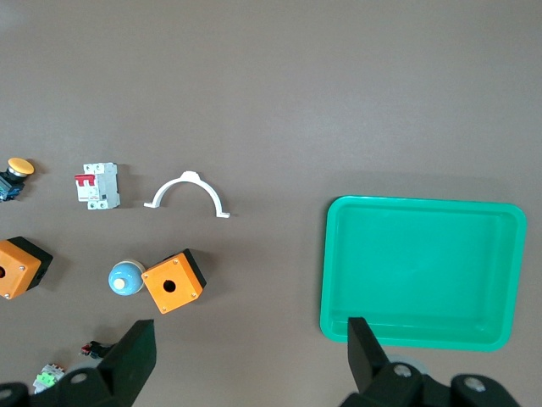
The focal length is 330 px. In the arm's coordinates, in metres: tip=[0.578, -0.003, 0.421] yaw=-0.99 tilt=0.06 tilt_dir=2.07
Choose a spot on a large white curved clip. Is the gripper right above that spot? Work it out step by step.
Large white curved clip: pixel (190, 177)
Going straight down, the gripper lands at: (280, 212)
Error right in the image ≈ -0.152 m
Error up in the image ≈ 0.063 m
Image right, in the arm's axes = (cos(yaw), sin(yaw)) = (cos(-0.99), sin(-0.99)) = (0.549, -0.836)
Image up, in the arm's axes = (-sin(yaw), cos(yaw)) = (0.836, 0.549)
Move = error right * image right + error up * image up = -0.152 * (0.549, -0.836) + 0.063 * (0.836, 0.549) = (-0.031, 0.162) m
New position = tip + move = (0.578, -0.003) + (-0.031, 0.162) = (0.547, 0.159) m
Length of the move = sqrt((-0.031)^2 + 0.162^2) = 0.165 m
Lined up (within 0.02 m)? 0.165 >= 0.02, so no
